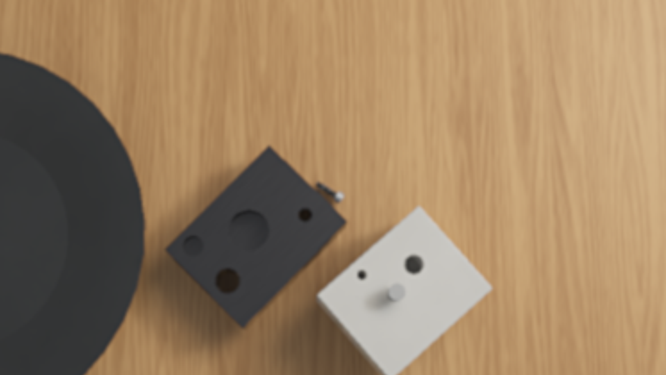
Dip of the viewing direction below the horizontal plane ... 82°
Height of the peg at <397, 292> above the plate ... 12 millimetres
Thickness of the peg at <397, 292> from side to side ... 10 millimetres
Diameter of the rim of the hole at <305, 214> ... 9 millimetres
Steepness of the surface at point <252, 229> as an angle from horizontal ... 0°
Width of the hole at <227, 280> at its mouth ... 16 millimetres
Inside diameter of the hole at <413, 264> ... 12 millimetres
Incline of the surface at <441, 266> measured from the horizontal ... 0°
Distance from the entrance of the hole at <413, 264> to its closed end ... 24 millimetres
